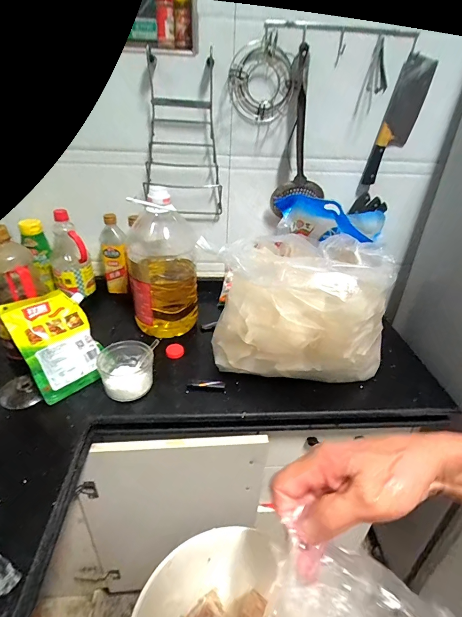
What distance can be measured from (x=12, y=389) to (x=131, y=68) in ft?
2.27

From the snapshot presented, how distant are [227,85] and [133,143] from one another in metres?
0.25

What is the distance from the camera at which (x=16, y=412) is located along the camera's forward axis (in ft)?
2.08

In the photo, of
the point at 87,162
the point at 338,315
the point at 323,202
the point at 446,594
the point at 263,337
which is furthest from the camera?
the point at 446,594

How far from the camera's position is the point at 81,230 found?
922 mm

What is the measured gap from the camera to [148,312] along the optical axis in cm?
78.8

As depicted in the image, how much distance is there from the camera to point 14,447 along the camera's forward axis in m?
0.58

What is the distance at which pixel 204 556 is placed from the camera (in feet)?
1.05

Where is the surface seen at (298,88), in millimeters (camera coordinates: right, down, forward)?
(150, -485, 755)

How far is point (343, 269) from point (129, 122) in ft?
1.94

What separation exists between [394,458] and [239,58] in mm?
831

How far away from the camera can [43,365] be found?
25.68 inches

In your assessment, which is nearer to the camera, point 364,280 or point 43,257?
point 364,280

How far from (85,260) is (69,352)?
0.29m

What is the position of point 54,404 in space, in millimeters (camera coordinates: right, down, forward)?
(-337, 183, 651)

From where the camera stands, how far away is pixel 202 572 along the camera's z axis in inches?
12.54

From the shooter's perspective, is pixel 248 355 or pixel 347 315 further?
pixel 248 355

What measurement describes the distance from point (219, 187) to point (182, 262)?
21.0 cm

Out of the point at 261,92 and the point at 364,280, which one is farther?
the point at 261,92

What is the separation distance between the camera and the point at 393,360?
79.3 cm

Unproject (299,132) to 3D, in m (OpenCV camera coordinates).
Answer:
(0.161, -0.411, 0.796)

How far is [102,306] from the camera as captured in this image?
976mm

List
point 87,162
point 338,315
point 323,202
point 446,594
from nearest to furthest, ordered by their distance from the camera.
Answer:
1. point 338,315
2. point 323,202
3. point 87,162
4. point 446,594
